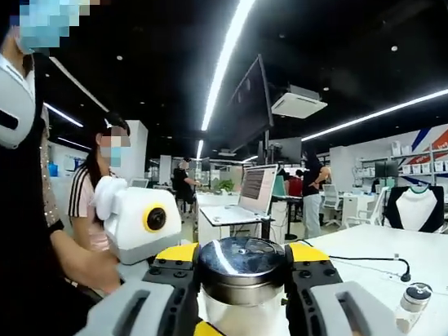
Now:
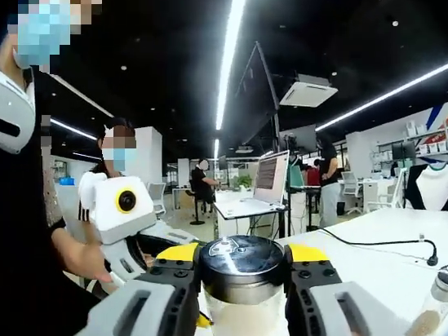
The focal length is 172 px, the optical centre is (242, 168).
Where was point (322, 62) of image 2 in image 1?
[316, 76]
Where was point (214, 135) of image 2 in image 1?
[199, 135]
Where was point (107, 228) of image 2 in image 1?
[130, 247]
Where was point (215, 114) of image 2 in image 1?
[203, 115]
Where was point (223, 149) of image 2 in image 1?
[207, 150]
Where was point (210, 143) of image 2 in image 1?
[195, 143]
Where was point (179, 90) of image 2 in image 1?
[172, 87]
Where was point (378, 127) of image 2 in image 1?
[363, 144]
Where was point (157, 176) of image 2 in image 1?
[140, 172]
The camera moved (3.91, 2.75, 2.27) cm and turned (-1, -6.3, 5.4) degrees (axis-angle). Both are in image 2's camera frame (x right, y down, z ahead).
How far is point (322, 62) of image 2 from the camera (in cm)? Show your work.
Same point in image 1: (316, 76)
Lens distortion: too large to triangulate
Depth ≈ 238.6 cm
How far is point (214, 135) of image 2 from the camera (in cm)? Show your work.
Same point in image 1: (199, 135)
Lens distortion: small
Corrected for the turn = (199, 135) rotated by (1, 6.3, -5.4) degrees = (216, 136)
Parallax in x = 216 − 214 = 2 px, too small to triangulate
Depth ≈ 611.0 cm
